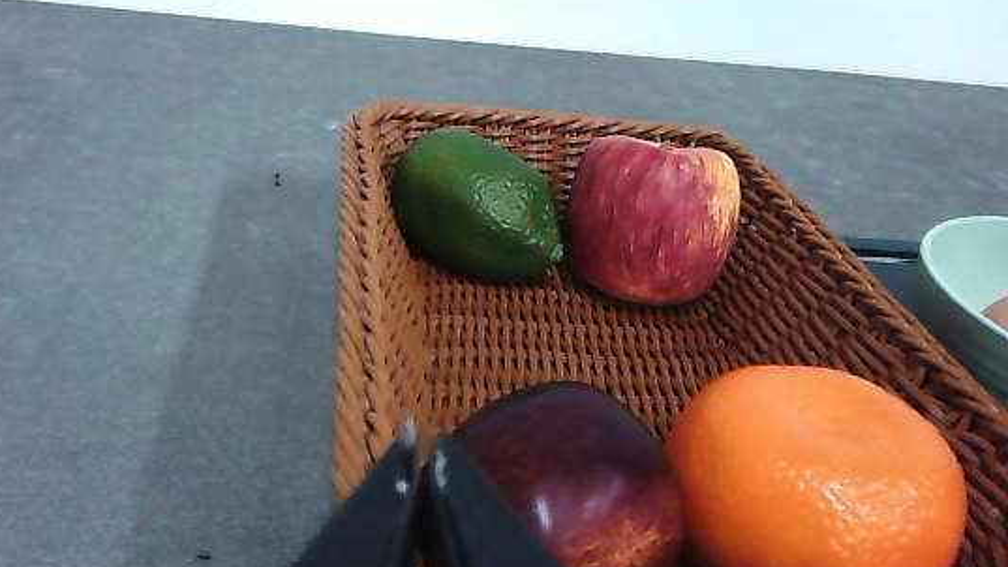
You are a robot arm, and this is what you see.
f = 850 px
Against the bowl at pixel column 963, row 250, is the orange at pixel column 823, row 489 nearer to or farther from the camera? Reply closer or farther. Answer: closer
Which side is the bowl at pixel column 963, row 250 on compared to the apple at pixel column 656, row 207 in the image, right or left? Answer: right
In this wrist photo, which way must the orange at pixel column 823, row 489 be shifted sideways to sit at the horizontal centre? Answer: left
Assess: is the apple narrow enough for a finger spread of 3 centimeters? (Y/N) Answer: N
